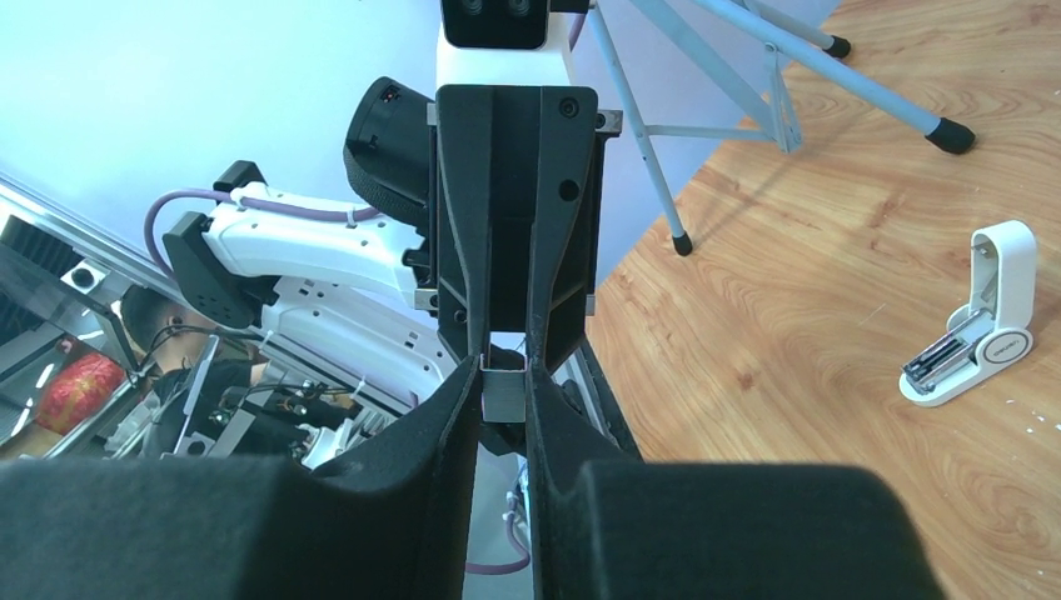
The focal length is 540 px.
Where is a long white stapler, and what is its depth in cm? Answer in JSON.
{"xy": [985, 343], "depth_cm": 28.1}
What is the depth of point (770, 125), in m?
0.525
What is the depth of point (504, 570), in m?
0.534
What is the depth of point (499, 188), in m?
0.204
